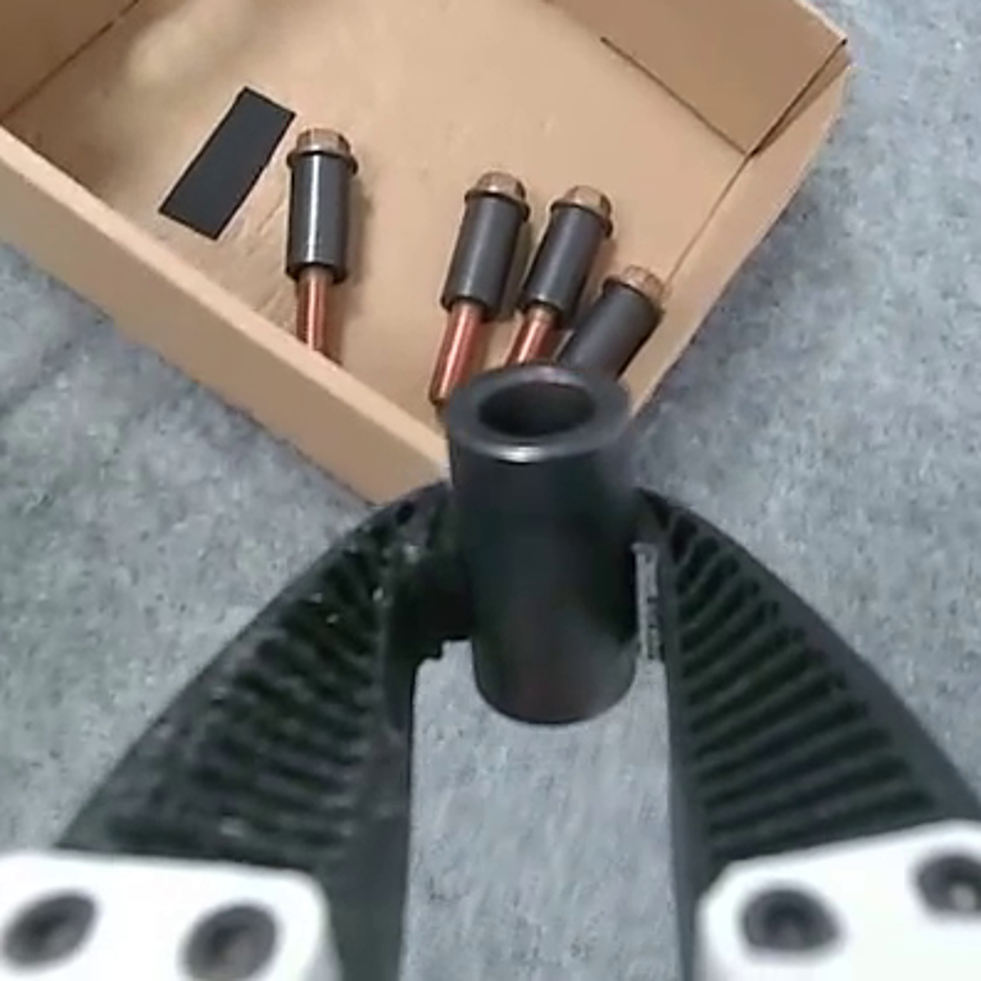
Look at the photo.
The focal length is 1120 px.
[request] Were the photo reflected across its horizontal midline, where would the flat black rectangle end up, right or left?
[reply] left
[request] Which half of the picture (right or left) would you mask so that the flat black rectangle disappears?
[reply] left
